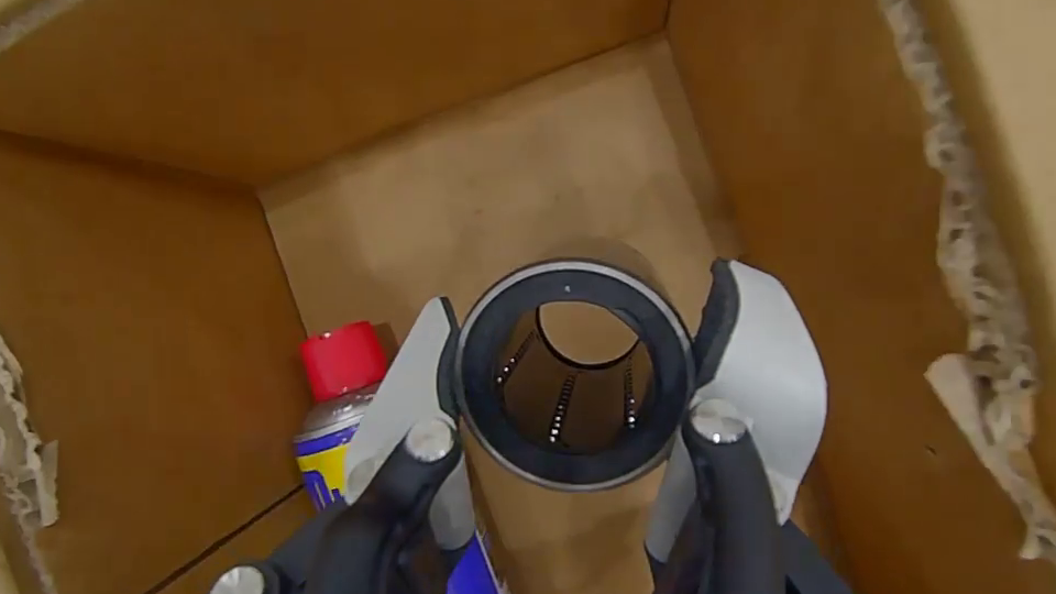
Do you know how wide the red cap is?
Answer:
Roughly 3.2 centimetres.
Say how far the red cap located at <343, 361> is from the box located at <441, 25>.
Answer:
Estimated: 13.3 centimetres.
